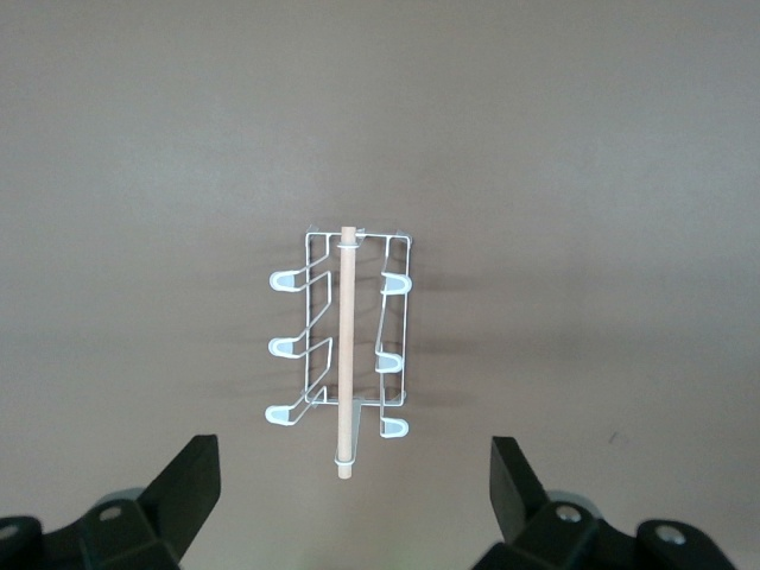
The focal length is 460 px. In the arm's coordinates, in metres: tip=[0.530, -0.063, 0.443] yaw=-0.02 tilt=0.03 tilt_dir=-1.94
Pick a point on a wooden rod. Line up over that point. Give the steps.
Wooden rod: pixel (347, 232)
Where the gripper would land: (380, 297)
Gap right in the picture ≈ -0.025 m
Gap up in the picture ≈ 0.085 m
Picture right, in the arm's axes = (cos(yaw), sin(yaw)) = (cos(-0.02), sin(-0.02)) = (1.000, -0.020)
Picture up, in the arm's axes = (-sin(yaw), cos(yaw)) = (0.020, 1.000)
Move = gap right × picture right + gap up × picture up = -0.025 × (1.000, -0.020) + 0.085 × (0.020, 1.000) = (-0.023, 0.086) m
Target = tip + move = (0.530, -0.063) + (-0.023, 0.086) = (0.507, 0.023) m
Length of the move = √((-0.023)² + 0.086²) = 0.089 m
Lined up already (within 0.02 m)? 0.089 ≥ 0.02, so no
